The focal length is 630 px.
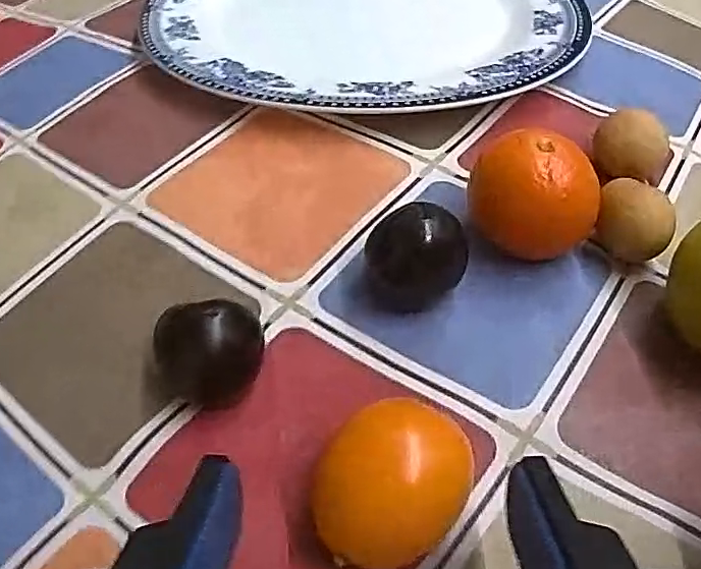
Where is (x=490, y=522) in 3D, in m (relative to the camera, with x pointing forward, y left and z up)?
(0.134, -0.032, -0.055)

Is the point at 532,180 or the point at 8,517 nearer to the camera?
the point at 8,517

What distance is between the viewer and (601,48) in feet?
0.90

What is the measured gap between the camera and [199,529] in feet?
0.30

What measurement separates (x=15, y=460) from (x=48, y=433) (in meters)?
0.01

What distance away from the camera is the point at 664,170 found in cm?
21.4

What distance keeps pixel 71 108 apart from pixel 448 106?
6.25 inches

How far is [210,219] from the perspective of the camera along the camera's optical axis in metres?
0.20

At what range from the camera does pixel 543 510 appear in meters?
0.10

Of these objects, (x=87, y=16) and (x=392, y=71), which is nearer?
(x=392, y=71)

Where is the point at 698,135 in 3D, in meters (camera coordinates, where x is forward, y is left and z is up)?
(0.232, -0.147, 0.065)

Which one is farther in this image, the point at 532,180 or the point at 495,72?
the point at 495,72

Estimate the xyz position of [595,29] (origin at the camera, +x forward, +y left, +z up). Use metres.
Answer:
(0.289, -0.126, 0.134)

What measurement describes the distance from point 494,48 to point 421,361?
16.7cm

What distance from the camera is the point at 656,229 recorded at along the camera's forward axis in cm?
17.0

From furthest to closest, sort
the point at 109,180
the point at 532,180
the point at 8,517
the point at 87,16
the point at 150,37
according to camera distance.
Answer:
the point at 87,16 → the point at 150,37 → the point at 109,180 → the point at 532,180 → the point at 8,517

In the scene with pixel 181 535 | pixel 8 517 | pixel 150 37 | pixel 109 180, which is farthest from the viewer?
pixel 150 37

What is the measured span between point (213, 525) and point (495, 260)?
119 mm

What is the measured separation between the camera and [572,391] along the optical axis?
156 mm

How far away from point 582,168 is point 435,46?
12.1cm

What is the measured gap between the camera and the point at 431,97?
218 millimetres

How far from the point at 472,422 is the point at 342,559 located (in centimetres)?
5.0

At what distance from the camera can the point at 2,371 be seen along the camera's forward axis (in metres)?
0.16
